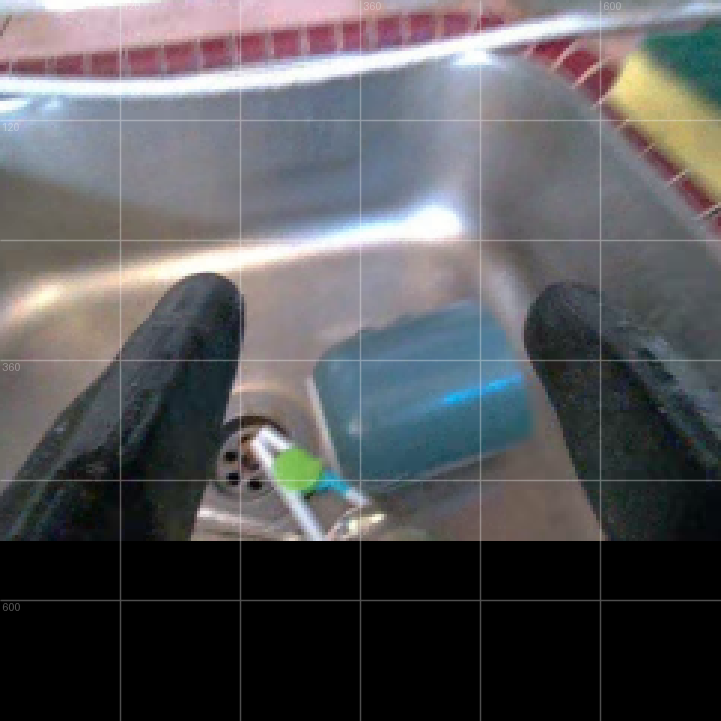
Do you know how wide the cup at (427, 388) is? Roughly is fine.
91 mm

